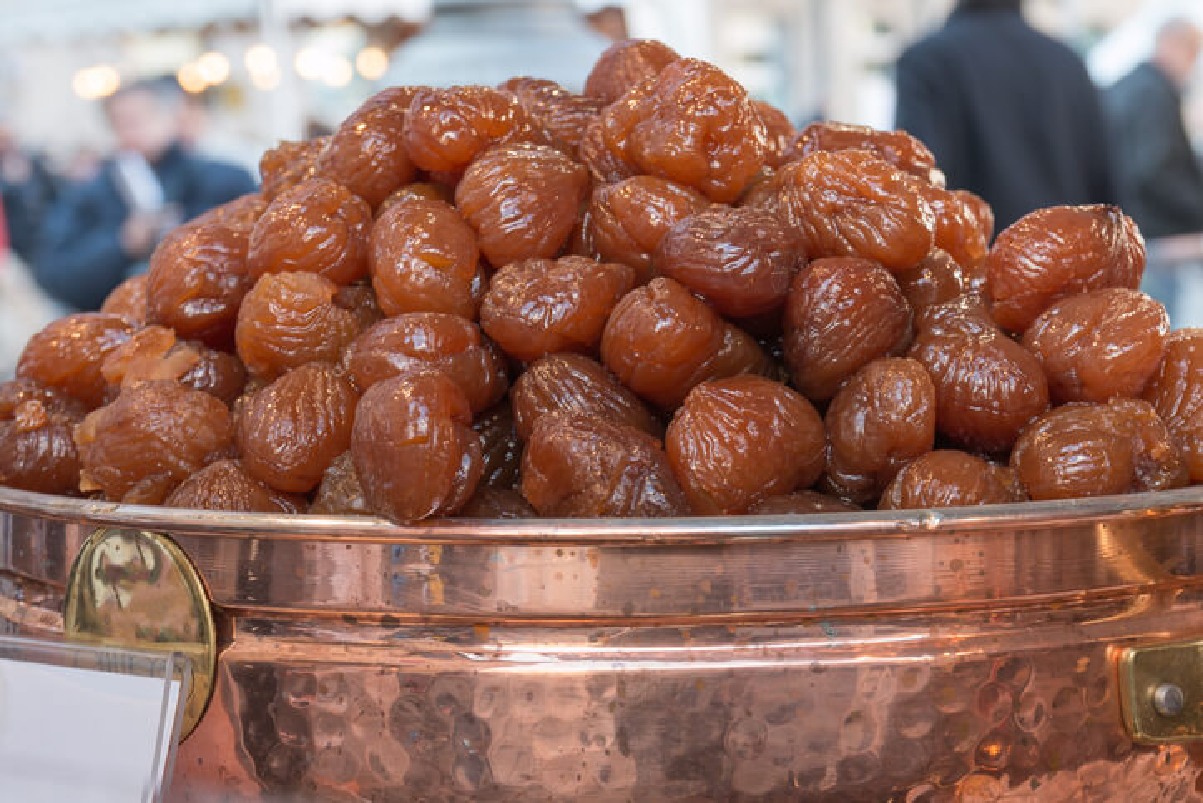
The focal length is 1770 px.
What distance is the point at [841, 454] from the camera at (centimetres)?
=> ~37.4 centimetres
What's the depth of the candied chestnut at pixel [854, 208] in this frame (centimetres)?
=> ~38.2 centimetres
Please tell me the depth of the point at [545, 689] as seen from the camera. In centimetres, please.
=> ~35.2 centimetres
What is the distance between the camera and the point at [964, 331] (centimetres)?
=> ~37.8 centimetres
